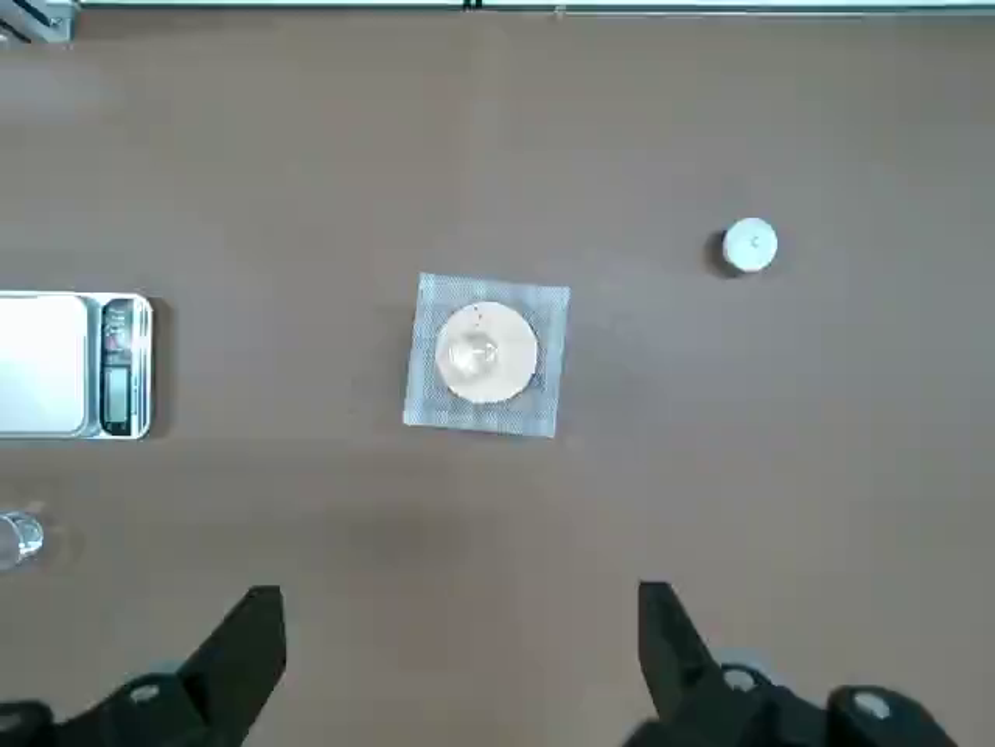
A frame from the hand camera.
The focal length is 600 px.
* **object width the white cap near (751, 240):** 5 cm
